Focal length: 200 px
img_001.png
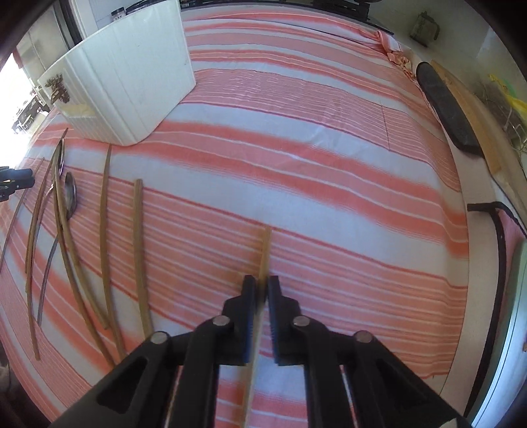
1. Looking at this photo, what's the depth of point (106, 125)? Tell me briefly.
Estimated at 13.1 centimeters.
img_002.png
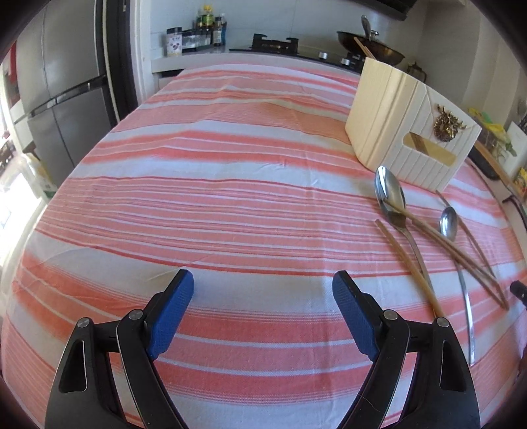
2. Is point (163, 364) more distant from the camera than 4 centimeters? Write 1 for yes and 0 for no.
1
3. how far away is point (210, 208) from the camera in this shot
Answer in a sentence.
Its depth is about 15.5 centimeters.
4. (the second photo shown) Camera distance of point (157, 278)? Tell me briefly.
11.5 centimeters, roughly.
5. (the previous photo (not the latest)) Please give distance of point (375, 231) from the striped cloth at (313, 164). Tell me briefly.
Best guess: 7.1 centimeters.
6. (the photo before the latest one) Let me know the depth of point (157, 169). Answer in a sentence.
I'd say 15.3 centimeters.
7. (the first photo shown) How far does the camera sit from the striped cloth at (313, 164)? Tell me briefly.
15.3 centimeters, roughly.
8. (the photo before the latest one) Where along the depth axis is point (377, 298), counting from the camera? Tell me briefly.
Depth: 12.0 centimeters.
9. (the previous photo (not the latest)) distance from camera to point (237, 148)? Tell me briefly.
Roughly 15.8 centimeters from the viewpoint.
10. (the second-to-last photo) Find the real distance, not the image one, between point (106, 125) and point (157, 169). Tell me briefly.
~7.7 centimeters
